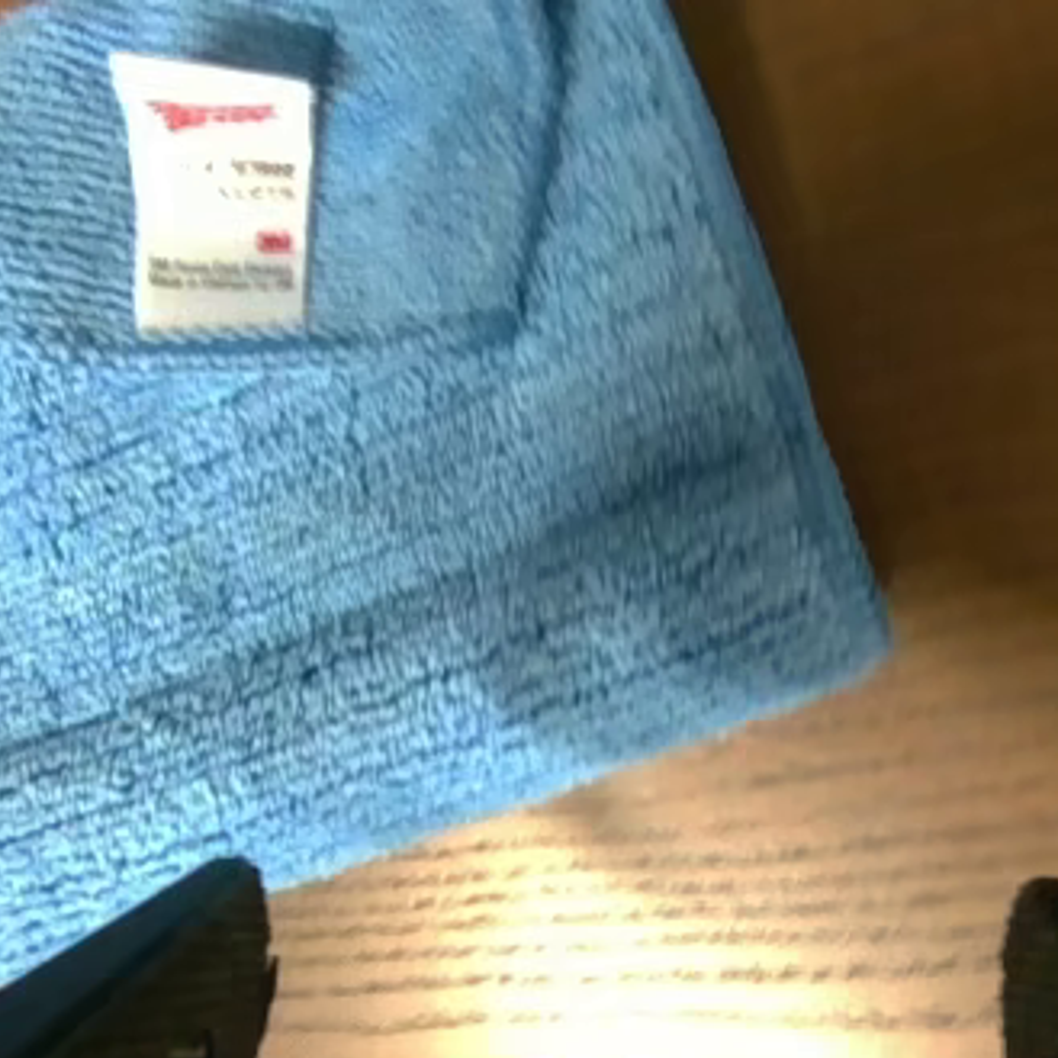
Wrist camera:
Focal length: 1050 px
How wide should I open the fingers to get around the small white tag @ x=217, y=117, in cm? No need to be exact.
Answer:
2
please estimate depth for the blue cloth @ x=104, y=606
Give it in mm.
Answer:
154
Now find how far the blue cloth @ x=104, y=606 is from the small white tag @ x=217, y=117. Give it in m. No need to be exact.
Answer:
0.07
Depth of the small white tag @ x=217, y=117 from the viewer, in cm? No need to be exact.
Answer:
12
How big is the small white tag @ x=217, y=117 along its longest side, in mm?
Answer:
29
